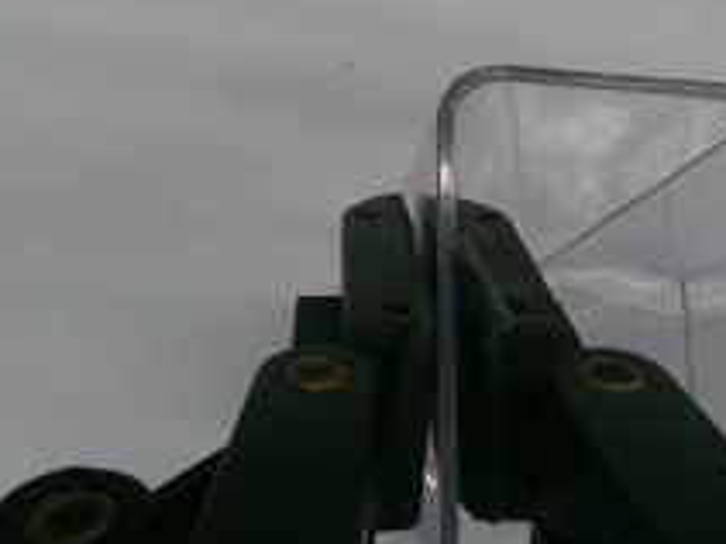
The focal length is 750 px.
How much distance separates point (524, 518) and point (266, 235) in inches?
4.38

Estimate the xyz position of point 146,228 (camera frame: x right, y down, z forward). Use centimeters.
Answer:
(-4.9, -1.0, 17.1)

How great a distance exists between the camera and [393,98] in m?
0.196

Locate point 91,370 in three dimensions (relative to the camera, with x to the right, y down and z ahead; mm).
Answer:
(-58, 21, 162)

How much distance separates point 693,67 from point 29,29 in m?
0.184

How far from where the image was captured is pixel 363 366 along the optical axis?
76 mm

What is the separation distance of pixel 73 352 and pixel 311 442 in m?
0.112

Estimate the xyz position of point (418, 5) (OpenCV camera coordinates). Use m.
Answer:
(0.015, -0.073, 0.203)

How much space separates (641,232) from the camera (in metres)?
0.186

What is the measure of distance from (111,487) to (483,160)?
10.8 centimetres

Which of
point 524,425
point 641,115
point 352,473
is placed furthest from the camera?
point 641,115

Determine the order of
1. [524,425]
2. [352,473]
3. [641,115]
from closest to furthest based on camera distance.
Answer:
[352,473], [524,425], [641,115]

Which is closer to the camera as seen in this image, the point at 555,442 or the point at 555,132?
the point at 555,442

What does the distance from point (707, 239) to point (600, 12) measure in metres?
0.076

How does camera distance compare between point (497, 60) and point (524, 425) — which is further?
point (497, 60)

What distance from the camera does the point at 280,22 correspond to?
0.191 m

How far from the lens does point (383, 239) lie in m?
0.104

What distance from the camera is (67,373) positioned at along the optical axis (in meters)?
0.160

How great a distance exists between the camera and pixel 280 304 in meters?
0.177

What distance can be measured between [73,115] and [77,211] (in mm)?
23

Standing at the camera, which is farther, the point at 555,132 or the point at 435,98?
the point at 435,98

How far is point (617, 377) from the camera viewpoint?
7.5cm

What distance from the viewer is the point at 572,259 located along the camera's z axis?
0.199 m
